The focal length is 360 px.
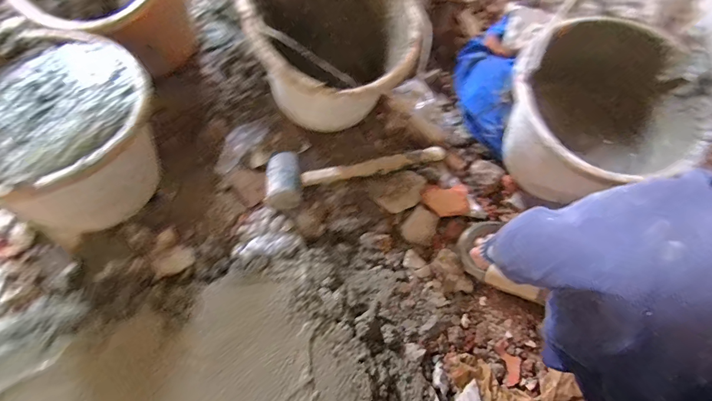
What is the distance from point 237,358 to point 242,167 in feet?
1.05

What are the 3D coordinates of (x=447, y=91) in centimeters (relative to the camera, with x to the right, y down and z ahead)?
(18.5, -22.2, 72.4)

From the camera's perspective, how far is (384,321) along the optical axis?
22.47 inches

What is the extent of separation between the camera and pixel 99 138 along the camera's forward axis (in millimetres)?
449

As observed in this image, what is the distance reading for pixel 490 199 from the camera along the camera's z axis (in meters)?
0.65

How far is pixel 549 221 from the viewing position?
27.4 cm

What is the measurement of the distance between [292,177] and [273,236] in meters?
0.11

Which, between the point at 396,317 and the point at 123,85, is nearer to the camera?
the point at 123,85

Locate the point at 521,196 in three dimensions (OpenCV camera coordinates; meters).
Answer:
(0.301, -0.007, 0.647)

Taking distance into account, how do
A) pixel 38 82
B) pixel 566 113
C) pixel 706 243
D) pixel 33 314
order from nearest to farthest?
pixel 706 243 < pixel 38 82 < pixel 33 314 < pixel 566 113

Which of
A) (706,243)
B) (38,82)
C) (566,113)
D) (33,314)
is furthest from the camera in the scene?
(566,113)

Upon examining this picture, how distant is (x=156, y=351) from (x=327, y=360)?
240mm

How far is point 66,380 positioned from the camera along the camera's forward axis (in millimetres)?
476

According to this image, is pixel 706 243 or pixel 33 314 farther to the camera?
pixel 33 314

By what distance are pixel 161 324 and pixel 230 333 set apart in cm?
9.9

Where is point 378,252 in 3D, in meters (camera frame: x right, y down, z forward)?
(0.039, 0.090, 0.623)

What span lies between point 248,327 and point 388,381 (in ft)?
0.72

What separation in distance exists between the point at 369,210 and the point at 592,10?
0.71m

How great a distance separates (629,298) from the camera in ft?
0.67

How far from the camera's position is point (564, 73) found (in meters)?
0.64

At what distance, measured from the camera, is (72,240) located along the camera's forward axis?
57.5 cm

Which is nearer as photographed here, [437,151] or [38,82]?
[38,82]

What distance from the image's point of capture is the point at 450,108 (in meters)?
0.71
